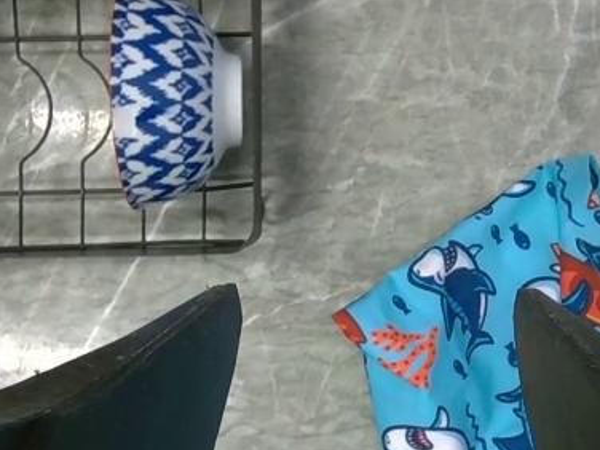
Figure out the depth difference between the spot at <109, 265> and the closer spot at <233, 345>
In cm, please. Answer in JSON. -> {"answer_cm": 27.0}
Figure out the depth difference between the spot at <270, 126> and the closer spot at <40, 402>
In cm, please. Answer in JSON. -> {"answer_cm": 32.2}
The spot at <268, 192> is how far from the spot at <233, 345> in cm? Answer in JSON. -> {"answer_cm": 26.6}
